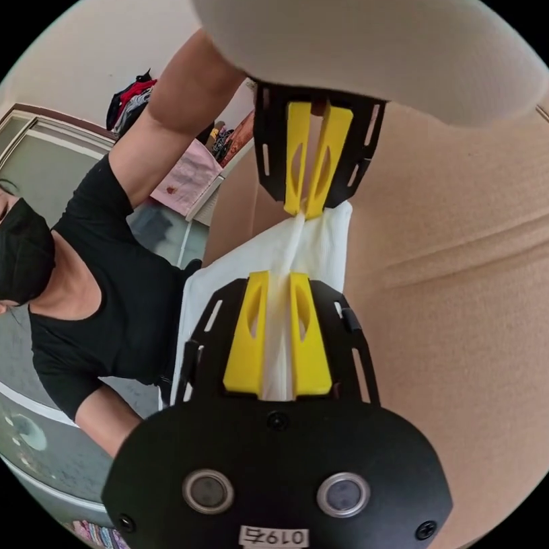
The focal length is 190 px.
(1) Which is farther out, the surface at 175,171 or the surface at 208,211?
Solution: surface at 208,211
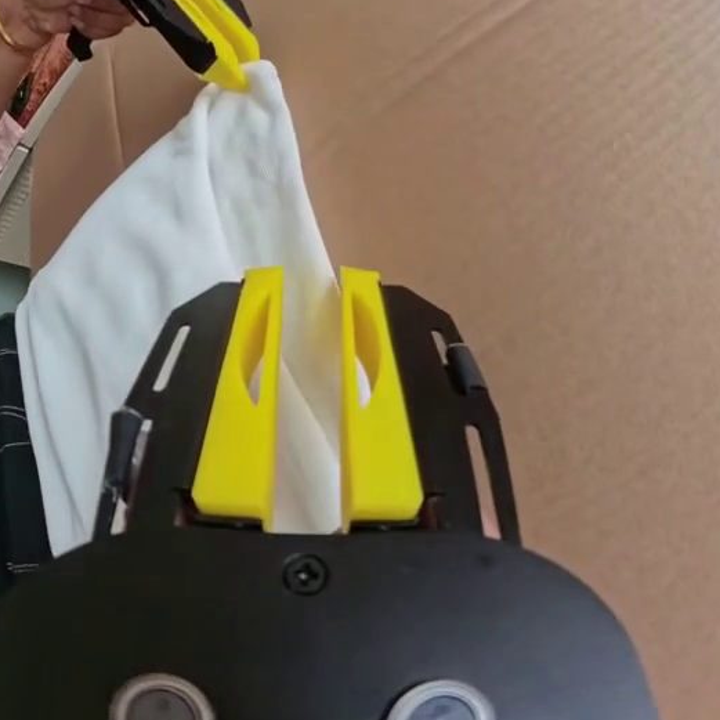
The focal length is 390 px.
(2) Which is farther out, the surface at 532,384 or the surface at 100,109?
Solution: surface at 100,109
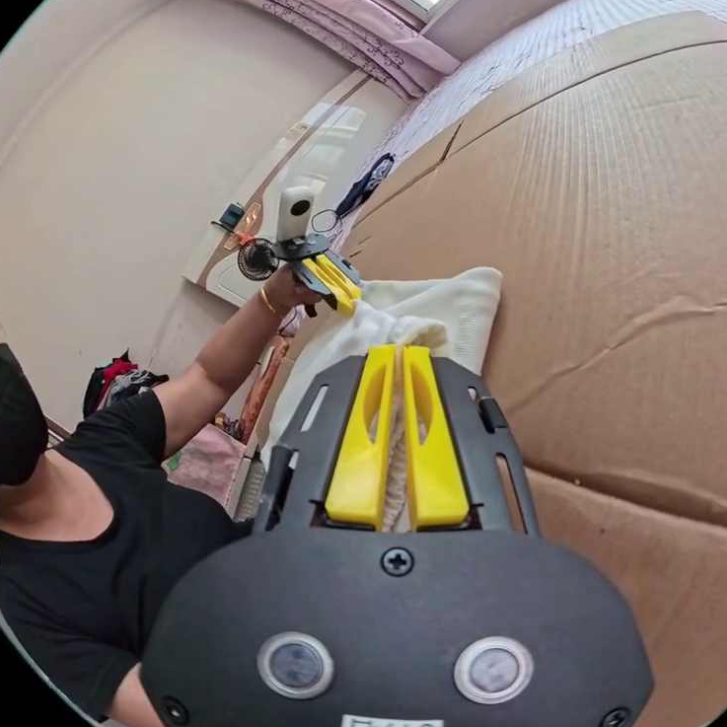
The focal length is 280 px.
(3) Which is farther out, the surface at 488,289 or the surface at 408,266?
Solution: surface at 408,266
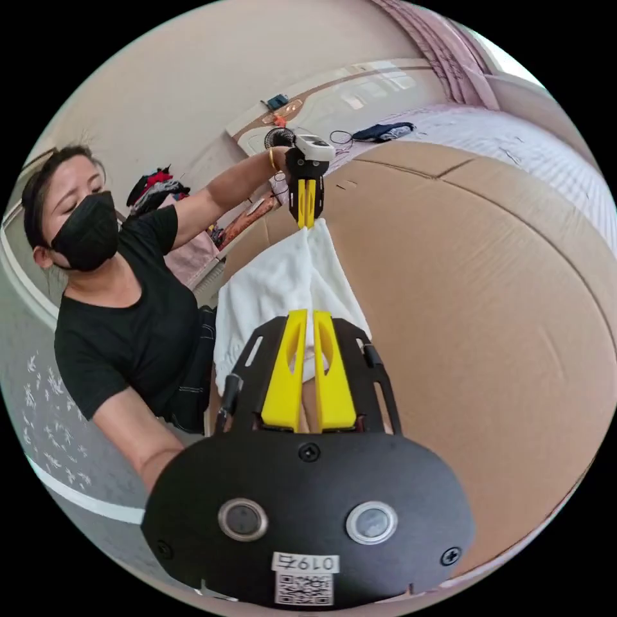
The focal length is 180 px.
(4) Which is farther out, the surface at 250,236 or the surface at 412,359?
Solution: surface at 250,236
